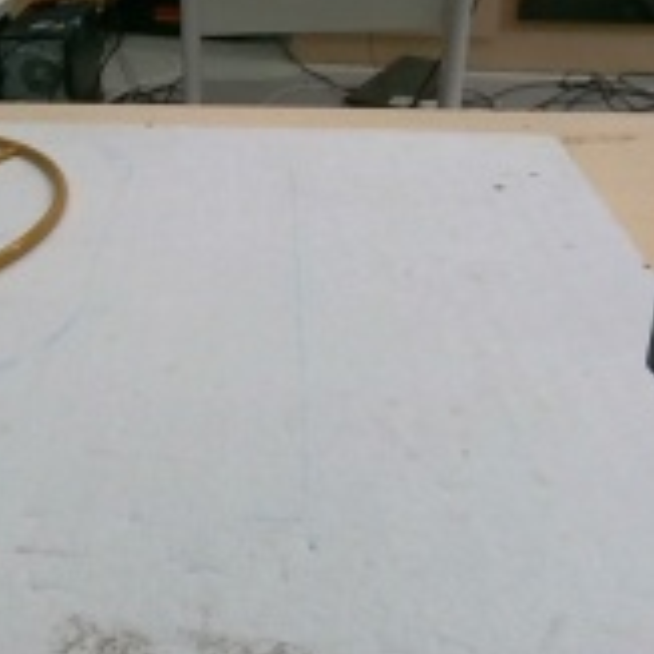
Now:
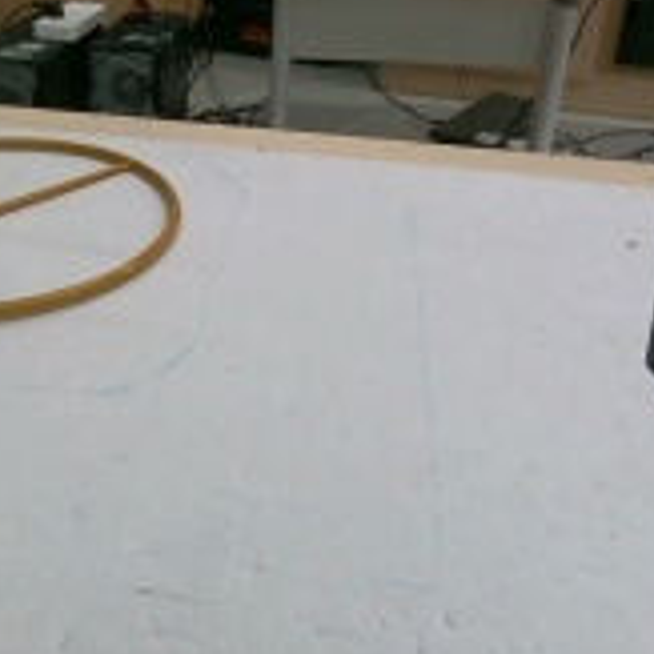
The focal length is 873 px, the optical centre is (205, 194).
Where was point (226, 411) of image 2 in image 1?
[107, 375]
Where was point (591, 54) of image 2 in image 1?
[494, 12]
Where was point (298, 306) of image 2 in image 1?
[180, 271]
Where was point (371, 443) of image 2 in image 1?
[245, 392]
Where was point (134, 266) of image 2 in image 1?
[20, 246]
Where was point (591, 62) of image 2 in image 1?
[495, 20]
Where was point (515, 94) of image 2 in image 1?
[424, 56]
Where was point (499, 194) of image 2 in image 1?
[376, 150]
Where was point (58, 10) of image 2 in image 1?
out of view
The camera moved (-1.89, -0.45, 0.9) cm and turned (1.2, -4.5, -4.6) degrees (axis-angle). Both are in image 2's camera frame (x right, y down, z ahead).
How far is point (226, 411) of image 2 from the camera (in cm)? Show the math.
Same point in image 1: (107, 375)
Lens distortion: small
With the camera's turn undone = (107, 375) rotated by (-1.2, 4.5, 4.6) degrees = (161, 387)
Parallax in x = 161 - 226 = -65 px
Pixels from centre = 161 - 205 = -44 px
Depth = (focal length * move right - pixels from centre * move ahead) / parallax = (873 * (-1.89) - (-44) * 0.9) / (-65) = (-1649.97 - (-39.6)) / (-65) = -1610.37 / (-65) = 24.8 cm
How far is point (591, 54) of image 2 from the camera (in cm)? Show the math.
Same point in image 1: (494, 12)
Lens distortion: small
With the camera's turn undone = (494, 12) rotated by (-1.2, 4.5, 4.6) degrees = (584, 53)
Parallax in x = 584 - 591 = -7 px, too small to triangulate
Estimated depth: about 240.5 cm
